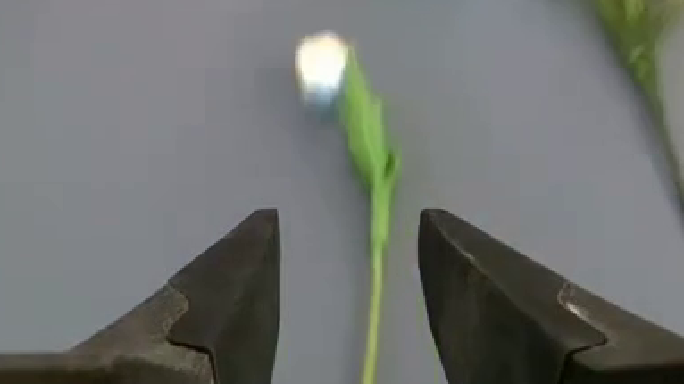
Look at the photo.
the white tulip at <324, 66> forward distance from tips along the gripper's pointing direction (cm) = 22.1
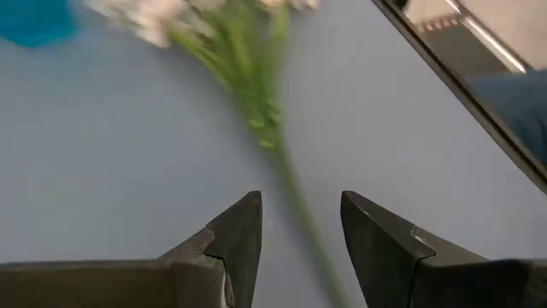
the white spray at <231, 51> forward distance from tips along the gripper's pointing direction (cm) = 12.2
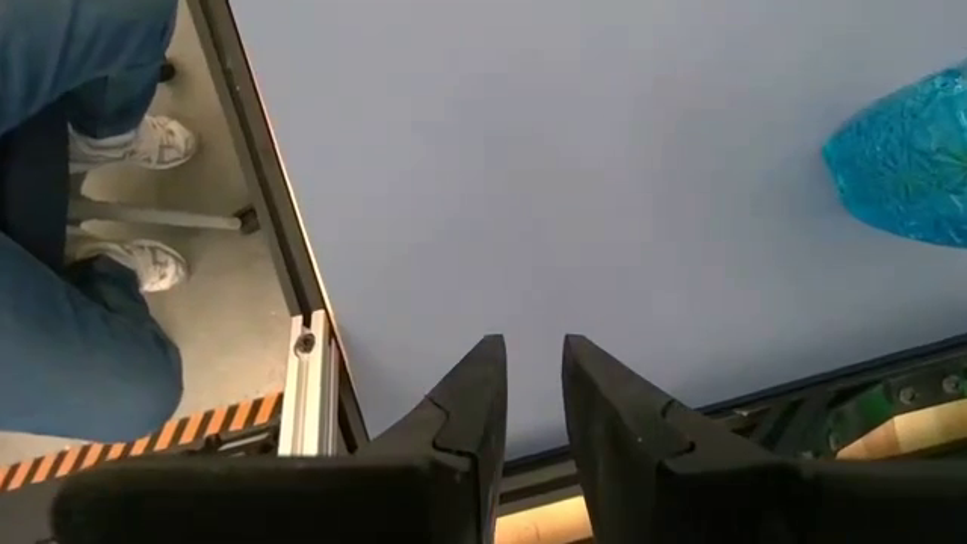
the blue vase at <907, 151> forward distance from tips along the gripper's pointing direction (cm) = 10.4
